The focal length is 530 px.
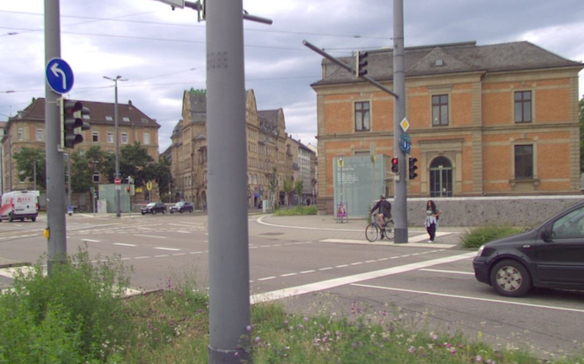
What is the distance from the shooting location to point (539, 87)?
42.1 metres

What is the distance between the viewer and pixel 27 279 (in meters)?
9.87

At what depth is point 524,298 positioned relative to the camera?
25.5ft

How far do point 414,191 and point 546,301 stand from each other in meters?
36.2

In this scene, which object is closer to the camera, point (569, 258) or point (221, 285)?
point (569, 258)

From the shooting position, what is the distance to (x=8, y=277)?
33.8 ft

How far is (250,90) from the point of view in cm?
363

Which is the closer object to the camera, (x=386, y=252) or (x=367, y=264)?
(x=367, y=264)

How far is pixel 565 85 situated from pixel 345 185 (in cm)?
1933

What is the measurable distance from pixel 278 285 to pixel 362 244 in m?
11.8

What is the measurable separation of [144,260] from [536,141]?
1428 inches

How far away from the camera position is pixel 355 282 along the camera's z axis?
31.4 ft

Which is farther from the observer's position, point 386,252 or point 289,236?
point 289,236

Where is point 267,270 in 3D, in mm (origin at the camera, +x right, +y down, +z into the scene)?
(-531, 1869, 11468)

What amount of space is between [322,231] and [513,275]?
63.7 ft

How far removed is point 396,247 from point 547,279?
448 inches

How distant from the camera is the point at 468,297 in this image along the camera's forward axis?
7.74 meters

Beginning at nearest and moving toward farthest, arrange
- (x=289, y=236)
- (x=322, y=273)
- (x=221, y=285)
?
1. (x=221, y=285)
2. (x=322, y=273)
3. (x=289, y=236)

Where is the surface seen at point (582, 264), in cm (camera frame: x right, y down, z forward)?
(393, 110, 738)

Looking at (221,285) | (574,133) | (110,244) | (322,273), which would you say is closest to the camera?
(221,285)

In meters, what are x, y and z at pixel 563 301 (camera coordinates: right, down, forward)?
(3.68, 1.58, 7.37)

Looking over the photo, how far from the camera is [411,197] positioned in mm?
43001

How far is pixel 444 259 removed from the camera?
552 inches
